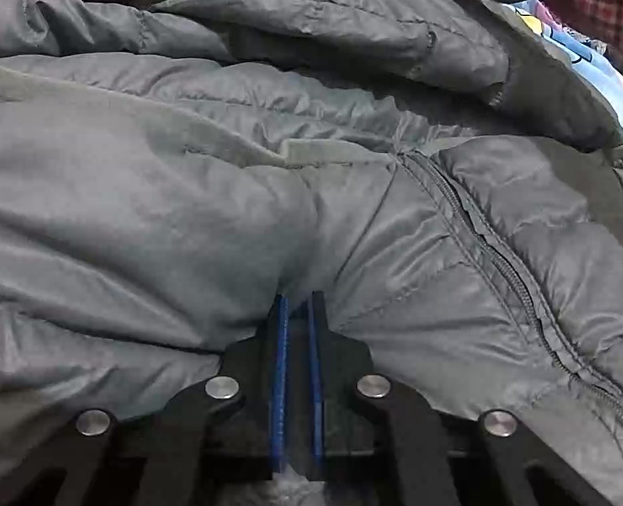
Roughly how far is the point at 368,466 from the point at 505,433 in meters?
0.026

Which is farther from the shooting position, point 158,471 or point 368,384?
point 368,384

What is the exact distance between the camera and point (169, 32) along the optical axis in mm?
123

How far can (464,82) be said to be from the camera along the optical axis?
0.561 ft

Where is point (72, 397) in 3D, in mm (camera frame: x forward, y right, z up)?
(72, -49, -32)

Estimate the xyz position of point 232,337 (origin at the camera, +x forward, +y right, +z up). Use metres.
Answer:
(0.102, -0.020, -0.022)

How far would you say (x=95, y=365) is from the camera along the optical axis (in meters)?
0.077

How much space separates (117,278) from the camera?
0.086 metres

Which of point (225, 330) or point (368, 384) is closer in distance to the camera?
point (368, 384)

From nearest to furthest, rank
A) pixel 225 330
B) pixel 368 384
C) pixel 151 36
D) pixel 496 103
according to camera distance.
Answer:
1. pixel 368 384
2. pixel 225 330
3. pixel 151 36
4. pixel 496 103

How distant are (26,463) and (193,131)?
9.1 centimetres

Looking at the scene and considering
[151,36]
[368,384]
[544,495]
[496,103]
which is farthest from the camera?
[496,103]

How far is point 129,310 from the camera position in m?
0.086

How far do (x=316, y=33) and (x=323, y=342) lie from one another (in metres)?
0.114

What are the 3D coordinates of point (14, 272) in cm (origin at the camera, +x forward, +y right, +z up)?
(7.4, -6.5, -0.6)

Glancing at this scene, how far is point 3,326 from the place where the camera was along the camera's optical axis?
0.069 m

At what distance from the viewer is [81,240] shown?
7.9 centimetres

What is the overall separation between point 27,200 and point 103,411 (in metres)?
0.052

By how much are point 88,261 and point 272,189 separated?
51 millimetres

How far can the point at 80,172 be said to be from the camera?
82 millimetres

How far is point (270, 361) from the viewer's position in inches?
3.47

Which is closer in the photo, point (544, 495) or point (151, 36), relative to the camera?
point (544, 495)

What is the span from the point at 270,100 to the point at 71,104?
0.226 ft
